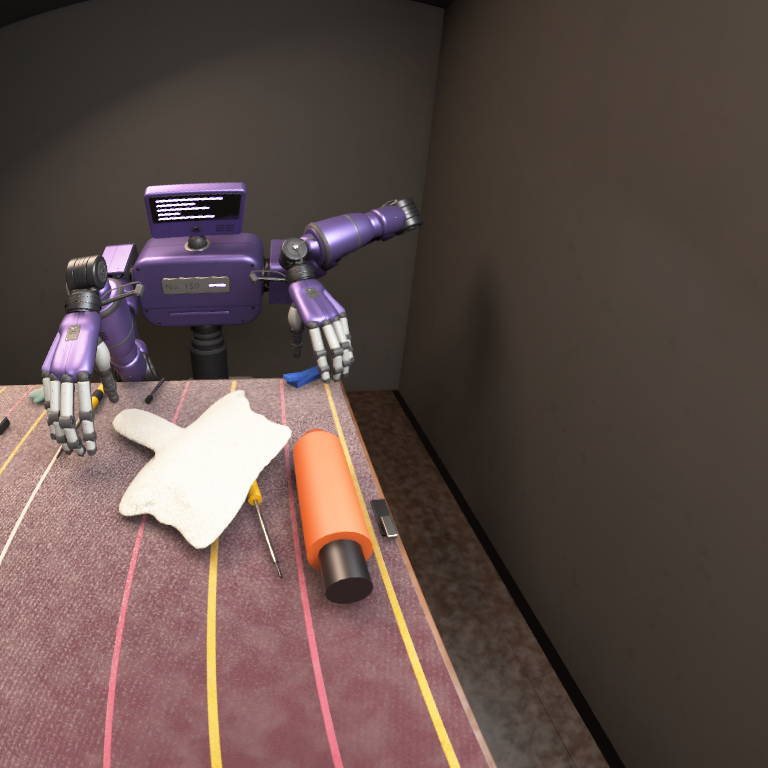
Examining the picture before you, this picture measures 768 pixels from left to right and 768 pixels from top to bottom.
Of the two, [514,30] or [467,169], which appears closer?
[514,30]

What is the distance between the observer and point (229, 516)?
58.4 cm

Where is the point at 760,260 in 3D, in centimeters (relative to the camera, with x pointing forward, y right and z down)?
(50.5, 73.8, -24.2)

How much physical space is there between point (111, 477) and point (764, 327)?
52.83 inches

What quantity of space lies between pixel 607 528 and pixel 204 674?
1029mm

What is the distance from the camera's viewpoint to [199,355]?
5.150 ft

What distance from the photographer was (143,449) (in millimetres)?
771

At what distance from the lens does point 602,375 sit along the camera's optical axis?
990mm

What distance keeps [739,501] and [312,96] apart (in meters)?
2.469

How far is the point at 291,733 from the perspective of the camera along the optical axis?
332 mm

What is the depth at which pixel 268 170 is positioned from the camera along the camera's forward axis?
6.303 feet

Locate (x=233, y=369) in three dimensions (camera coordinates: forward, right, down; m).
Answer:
(2.398, -0.952, -0.092)

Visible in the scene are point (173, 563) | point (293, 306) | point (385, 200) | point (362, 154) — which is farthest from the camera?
point (385, 200)

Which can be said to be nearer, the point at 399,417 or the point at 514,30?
the point at 514,30

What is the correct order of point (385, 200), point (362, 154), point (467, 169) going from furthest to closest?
1. point (385, 200)
2. point (362, 154)
3. point (467, 169)

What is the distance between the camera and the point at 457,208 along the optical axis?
1.791 meters

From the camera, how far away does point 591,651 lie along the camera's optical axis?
3.031 feet

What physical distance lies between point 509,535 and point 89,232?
105.32 inches

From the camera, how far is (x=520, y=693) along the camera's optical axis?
3.091ft

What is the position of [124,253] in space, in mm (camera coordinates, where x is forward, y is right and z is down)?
(1244, -993, -499)

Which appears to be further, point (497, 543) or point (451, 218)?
point (451, 218)

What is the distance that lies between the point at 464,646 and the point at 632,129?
1636 millimetres

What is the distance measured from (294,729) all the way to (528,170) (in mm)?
1603
